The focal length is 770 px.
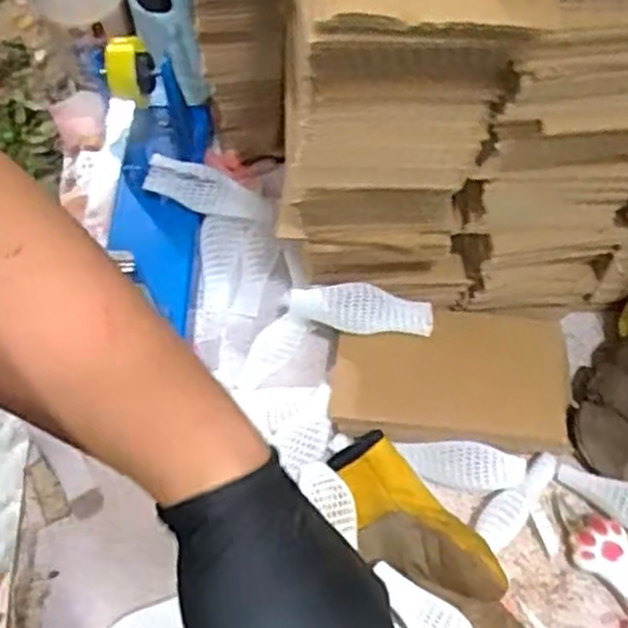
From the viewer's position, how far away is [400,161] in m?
0.352

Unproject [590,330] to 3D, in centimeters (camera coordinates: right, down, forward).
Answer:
(19.8, 1.2, 53.8)

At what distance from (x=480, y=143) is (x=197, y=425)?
0.181m

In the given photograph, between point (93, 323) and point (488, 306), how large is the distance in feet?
1.036

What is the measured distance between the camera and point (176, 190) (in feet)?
1.794

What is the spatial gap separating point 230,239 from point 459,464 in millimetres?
233

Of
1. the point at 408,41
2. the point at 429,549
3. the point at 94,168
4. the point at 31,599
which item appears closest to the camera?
the point at 408,41

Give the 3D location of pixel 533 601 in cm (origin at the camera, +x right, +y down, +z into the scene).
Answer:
(13.0, 17.1, 45.0)

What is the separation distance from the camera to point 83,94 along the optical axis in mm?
674

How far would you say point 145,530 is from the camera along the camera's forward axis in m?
0.478

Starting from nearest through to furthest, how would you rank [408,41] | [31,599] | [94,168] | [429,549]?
[408,41], [429,549], [31,599], [94,168]

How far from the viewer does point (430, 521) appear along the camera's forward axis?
1.392 ft

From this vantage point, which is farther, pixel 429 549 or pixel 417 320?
pixel 417 320

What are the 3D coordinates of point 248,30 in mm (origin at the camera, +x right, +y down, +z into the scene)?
(-42, -184, 503)

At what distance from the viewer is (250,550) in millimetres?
260

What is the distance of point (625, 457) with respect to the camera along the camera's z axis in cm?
47.2

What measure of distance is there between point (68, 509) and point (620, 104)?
39.3cm

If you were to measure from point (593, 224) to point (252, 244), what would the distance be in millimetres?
249

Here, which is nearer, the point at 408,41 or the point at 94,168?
the point at 408,41

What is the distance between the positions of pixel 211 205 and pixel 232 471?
0.323 m

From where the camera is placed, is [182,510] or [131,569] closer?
[182,510]

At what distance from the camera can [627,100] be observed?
320 millimetres

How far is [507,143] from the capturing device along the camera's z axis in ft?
1.199
